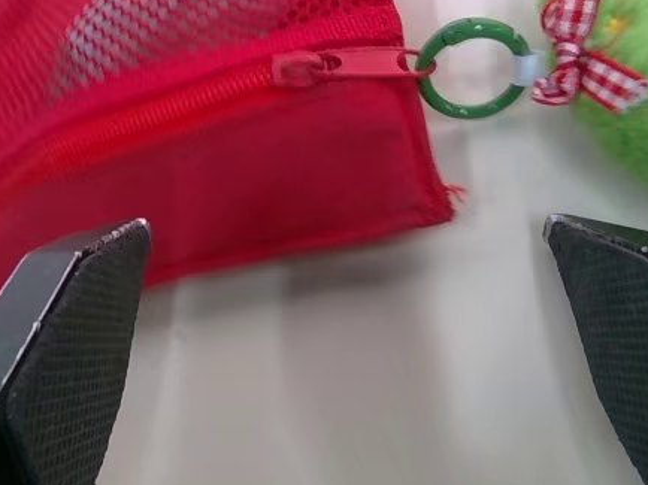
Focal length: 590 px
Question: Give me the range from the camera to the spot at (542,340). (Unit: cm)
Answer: 9.7 cm

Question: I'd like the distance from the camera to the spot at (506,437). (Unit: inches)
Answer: 3.7 in

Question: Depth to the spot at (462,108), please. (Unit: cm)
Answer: 11.4 cm

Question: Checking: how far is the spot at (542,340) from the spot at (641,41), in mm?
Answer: 50 mm

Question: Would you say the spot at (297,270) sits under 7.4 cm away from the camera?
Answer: no

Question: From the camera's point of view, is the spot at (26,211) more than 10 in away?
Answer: no

